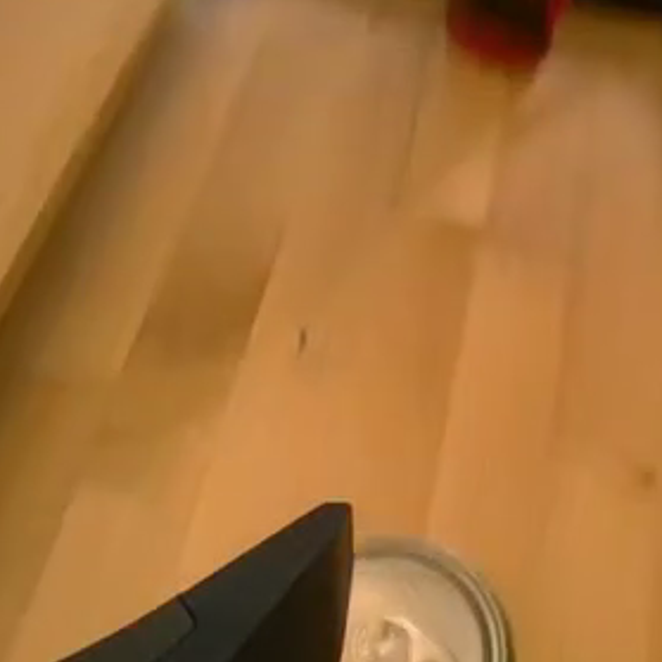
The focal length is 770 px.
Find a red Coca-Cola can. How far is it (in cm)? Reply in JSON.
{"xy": [506, 32], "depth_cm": 43.1}
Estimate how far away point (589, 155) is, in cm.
41.7
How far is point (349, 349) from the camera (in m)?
0.34
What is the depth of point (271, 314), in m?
0.35
